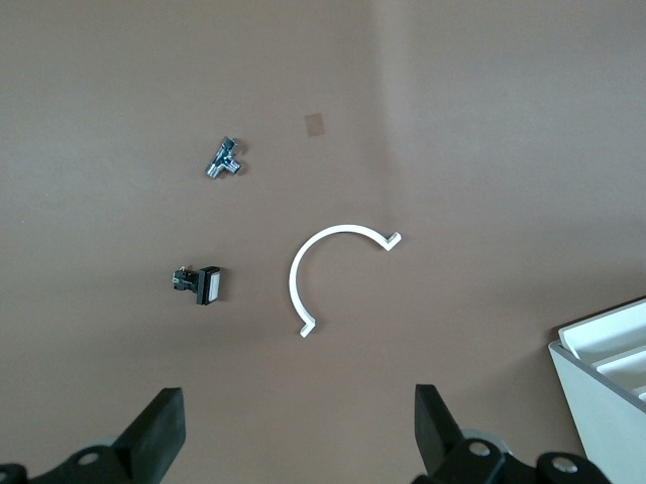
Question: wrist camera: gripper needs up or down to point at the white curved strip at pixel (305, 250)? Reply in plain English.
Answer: To aim directly at the white curved strip at pixel (305, 250), the end effector must shift, in its own camera frame, up.

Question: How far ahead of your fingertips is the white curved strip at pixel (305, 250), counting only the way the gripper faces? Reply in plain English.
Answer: Along where the gripper points, the separation between its tips and the white curved strip at pixel (305, 250) is 39.9 centimetres.

